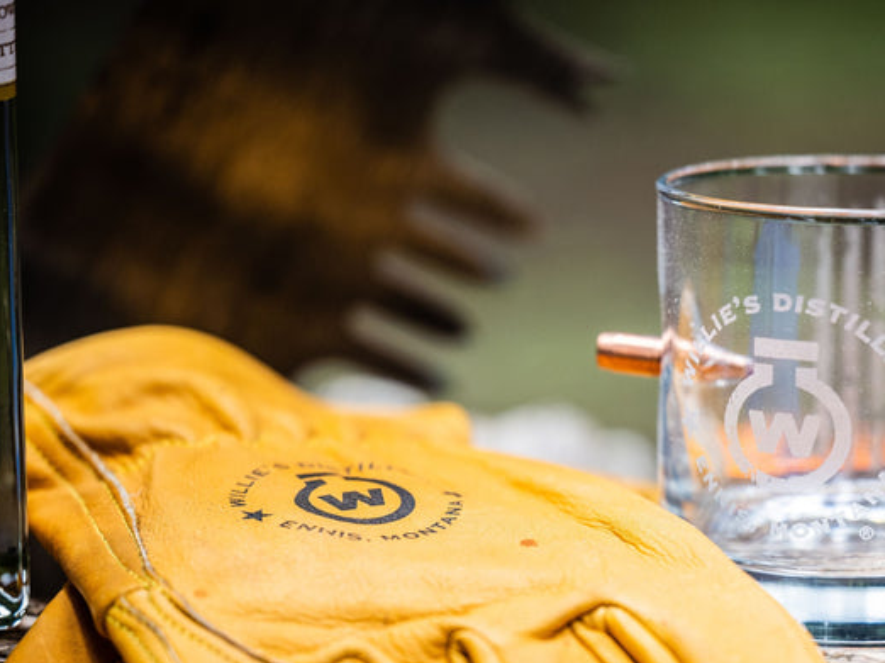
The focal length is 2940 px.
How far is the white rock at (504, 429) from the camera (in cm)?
163.4
